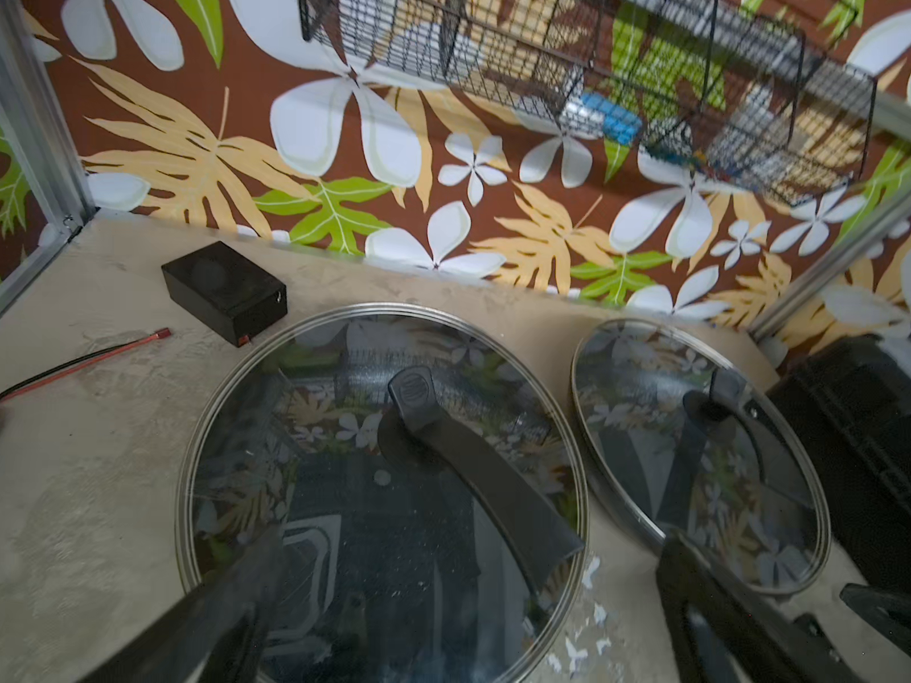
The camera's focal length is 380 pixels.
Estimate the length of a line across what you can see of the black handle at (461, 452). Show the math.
Actual size ~ 15.3 cm
Opposite edges: (396, 374), (557, 566)
Size in the image = sqrt((557 - 396)**2 + (566 - 374)**2) = 251 px
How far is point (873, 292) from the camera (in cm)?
68.2
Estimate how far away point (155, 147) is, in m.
0.47
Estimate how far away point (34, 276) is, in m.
0.41
